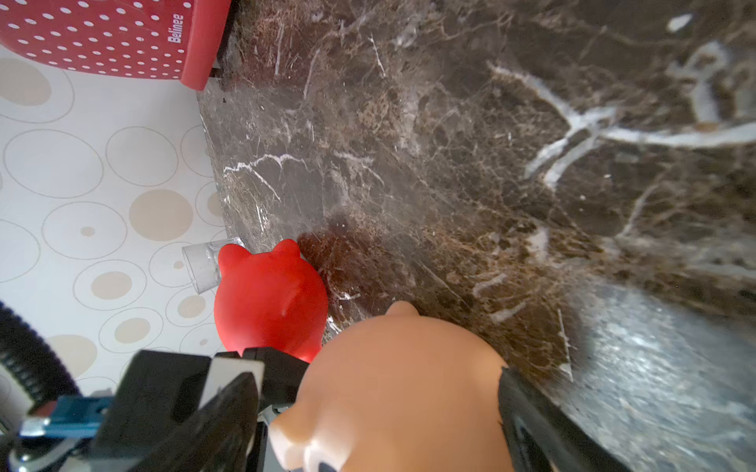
### Lateral shift needed to align the end effector with the red piggy bank located at x=271, y=299? Use a full sentence.
The lateral move that lines the hand up with the red piggy bank located at x=271, y=299 is 9.3 centimetres left.

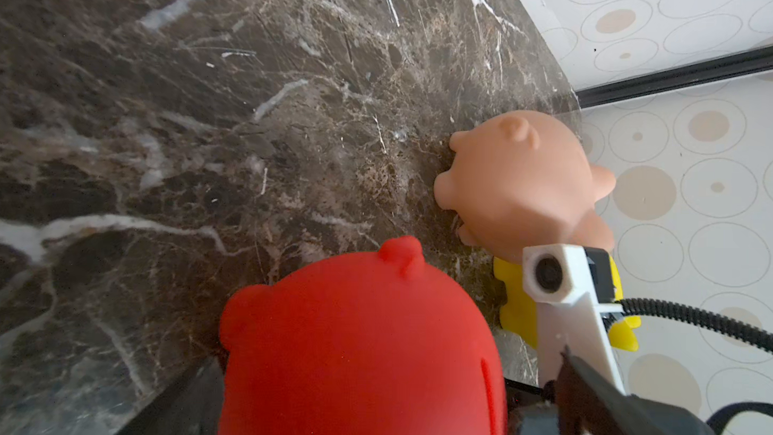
### Lateral shift needed to align the end effector with the peach-pink piggy bank located at x=521, y=185? Use a full sentence.
The lateral move that lines the hand up with the peach-pink piggy bank located at x=521, y=185 is 9.1 centimetres right.

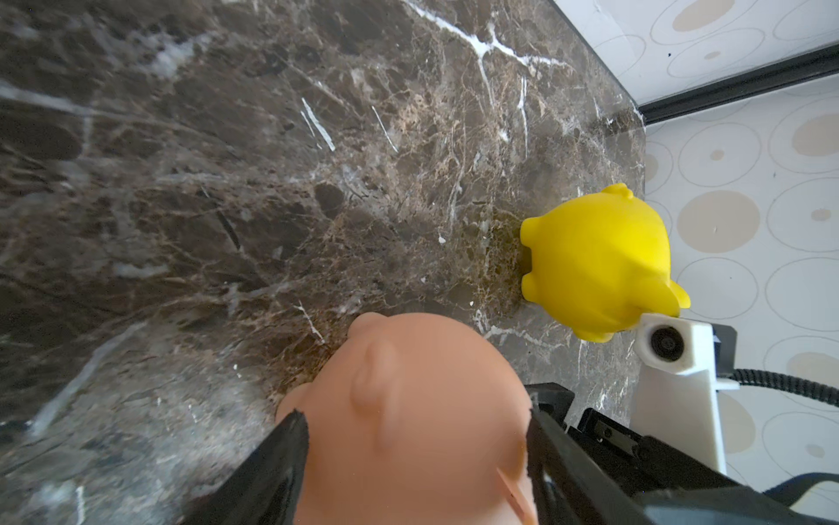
### Lateral shift needed to align the end effector with the yellow piggy bank located at x=598, y=279? Use a full sentence.
The lateral move that lines the hand up with the yellow piggy bank located at x=598, y=279 is 13.9 centimetres right.

